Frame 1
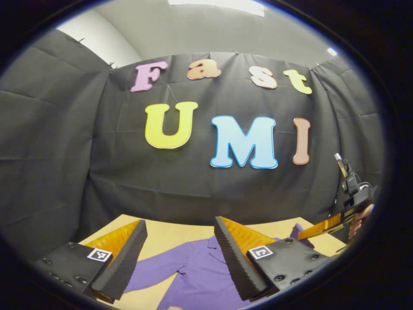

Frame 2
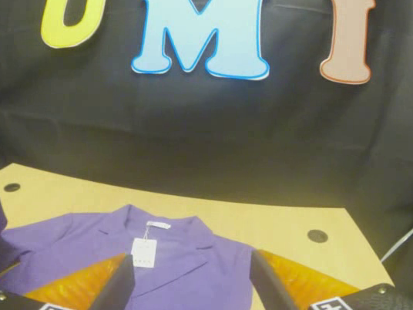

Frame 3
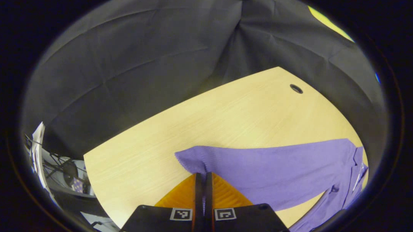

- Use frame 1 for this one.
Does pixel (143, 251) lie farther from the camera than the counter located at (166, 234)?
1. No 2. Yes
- 1
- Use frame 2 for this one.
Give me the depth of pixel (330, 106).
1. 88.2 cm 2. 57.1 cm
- 2
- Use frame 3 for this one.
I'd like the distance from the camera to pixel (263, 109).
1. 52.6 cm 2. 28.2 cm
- 2
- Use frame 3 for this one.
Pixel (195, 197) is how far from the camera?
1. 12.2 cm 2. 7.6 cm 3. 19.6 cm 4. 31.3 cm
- 2
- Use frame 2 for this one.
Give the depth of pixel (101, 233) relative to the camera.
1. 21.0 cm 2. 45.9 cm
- 2
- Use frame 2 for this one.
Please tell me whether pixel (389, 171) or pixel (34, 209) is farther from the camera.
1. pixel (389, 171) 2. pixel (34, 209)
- 1
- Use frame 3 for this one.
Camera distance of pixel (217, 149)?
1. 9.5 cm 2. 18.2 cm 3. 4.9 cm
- 2
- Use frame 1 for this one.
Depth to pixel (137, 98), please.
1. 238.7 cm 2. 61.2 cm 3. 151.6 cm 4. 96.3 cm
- 4
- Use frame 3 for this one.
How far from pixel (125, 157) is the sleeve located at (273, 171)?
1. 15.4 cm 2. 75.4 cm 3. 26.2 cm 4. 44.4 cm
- 3
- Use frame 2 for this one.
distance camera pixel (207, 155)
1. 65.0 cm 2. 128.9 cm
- 1
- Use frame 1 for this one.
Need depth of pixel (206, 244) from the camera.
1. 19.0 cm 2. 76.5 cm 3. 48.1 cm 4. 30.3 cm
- 3
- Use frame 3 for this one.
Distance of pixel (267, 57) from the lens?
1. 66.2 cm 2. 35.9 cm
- 1
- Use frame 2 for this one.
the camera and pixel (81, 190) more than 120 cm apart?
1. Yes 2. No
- 2
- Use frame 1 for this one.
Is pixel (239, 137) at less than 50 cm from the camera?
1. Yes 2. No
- 2
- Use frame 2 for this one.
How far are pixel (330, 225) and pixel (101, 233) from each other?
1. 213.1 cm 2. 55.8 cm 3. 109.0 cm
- 2
